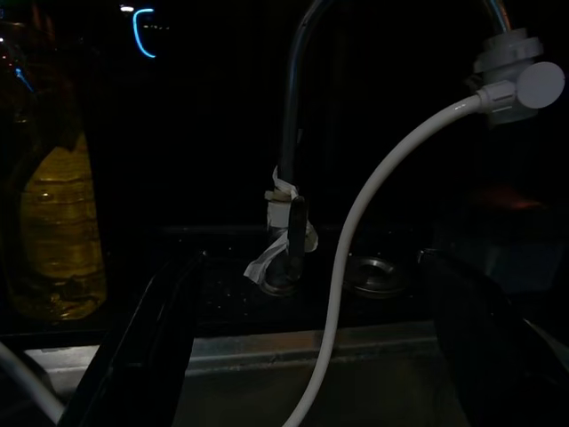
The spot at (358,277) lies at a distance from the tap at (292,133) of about 171 millimeters.
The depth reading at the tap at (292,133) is 309 millimeters.
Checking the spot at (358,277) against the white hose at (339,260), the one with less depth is the white hose at (339,260).
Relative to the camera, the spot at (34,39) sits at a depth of 254 millimeters.
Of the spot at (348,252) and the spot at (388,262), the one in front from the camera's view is the spot at (348,252).
